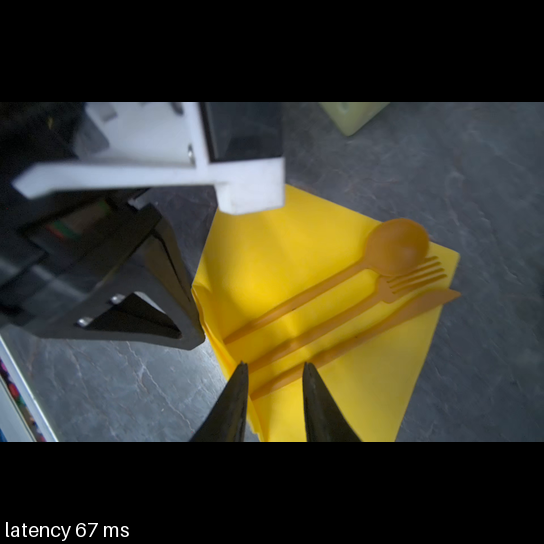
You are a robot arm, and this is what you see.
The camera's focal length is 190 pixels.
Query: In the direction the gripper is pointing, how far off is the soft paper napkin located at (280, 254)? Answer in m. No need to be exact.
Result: Still 0.09 m.
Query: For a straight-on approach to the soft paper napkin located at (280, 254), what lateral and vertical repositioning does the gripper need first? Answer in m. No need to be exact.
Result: Move 0.01 m to the right and 0.02 m up.
